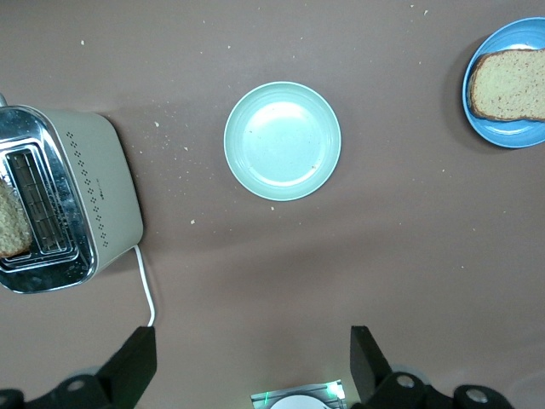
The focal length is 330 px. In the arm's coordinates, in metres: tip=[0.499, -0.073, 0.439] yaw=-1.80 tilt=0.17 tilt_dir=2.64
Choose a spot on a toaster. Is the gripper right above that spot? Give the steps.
Toaster: pixel (63, 162)
Going straight down, the gripper lands at: (280, 181)
Error right in the picture ≈ -0.272 m
Error up in the picture ≈ 0.059 m
Picture right, in the arm's axes = (cos(yaw), sin(yaw)) = (cos(-1.80), sin(-1.80)) = (-0.227, -0.974)
Picture up, in the arm's axes = (-sin(yaw), cos(yaw)) = (0.974, -0.227)
Move = error right * picture right + error up * picture up = -0.272 * (-0.227, -0.974) + 0.059 * (0.974, -0.227) = (0.119, 0.252) m
Goal = tip + move = (0.499, -0.073) + (0.119, 0.252) = (0.618, 0.179) m
Length of the move = sqrt(0.119^2 + 0.252^2) = 0.279 m
Lined up (within 0.02 m)? 0.279 >= 0.02, so no
